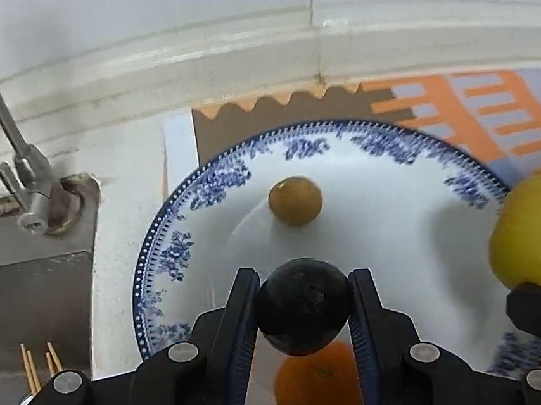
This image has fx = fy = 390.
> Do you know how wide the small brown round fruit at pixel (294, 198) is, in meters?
0.027 m
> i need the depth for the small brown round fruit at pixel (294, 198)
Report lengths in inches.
8.0 in
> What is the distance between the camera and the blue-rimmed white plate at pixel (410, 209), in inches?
8.6 in
